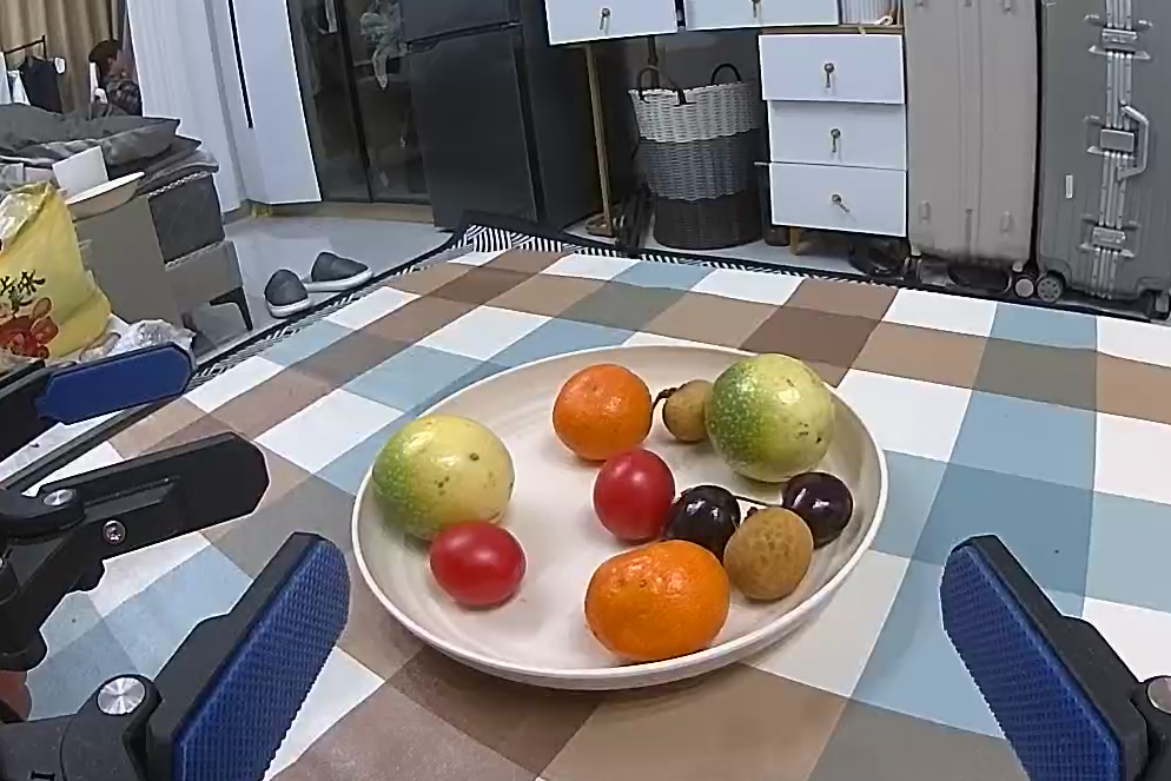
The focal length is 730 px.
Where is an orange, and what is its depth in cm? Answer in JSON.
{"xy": [660, 599], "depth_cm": 21.5}
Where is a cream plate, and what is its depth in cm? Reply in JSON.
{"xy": [536, 641], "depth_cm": 24.5}
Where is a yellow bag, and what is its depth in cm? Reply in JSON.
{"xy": [25, 300], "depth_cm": 76.3}
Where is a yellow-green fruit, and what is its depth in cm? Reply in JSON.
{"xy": [444, 471], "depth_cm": 27.4}
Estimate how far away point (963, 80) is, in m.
1.572
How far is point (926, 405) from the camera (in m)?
0.366
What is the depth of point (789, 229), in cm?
213.0
